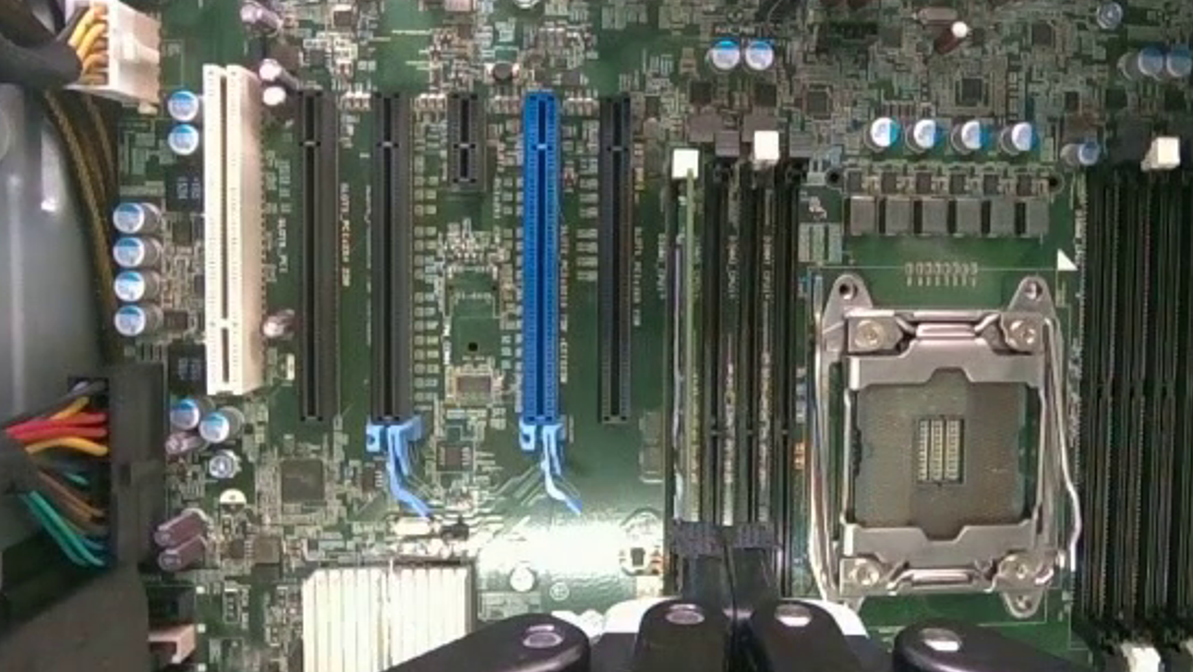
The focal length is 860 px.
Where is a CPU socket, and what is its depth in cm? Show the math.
Position in the image: (941, 452)
Endpoints: (943, 590), (949, 311)
Span in the image = sqrt((949 - 943)^2 + (590 - 311)^2) = 279 px
Physical span: about 8.3 cm
Depth = focal length * physical span / span in the image = 860 * 8.3 / 279 = 25.6 cm
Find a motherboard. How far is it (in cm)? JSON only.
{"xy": [544, 262], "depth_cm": 23.6}
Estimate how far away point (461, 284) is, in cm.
24.3
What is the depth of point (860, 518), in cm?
25.1
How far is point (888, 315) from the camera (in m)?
0.249
